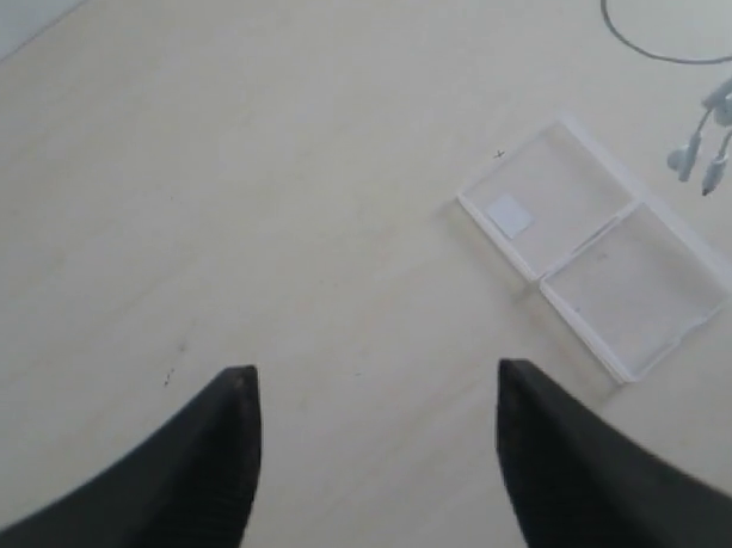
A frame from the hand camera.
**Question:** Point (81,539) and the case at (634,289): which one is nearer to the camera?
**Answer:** point (81,539)

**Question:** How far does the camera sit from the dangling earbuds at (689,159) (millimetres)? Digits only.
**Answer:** 457

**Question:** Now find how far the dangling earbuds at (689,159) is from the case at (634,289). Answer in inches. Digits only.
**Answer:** 4.5

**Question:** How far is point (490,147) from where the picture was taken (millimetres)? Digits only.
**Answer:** 479

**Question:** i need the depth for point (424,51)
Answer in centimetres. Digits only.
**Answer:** 50.7

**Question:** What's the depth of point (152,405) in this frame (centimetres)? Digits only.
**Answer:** 46.0

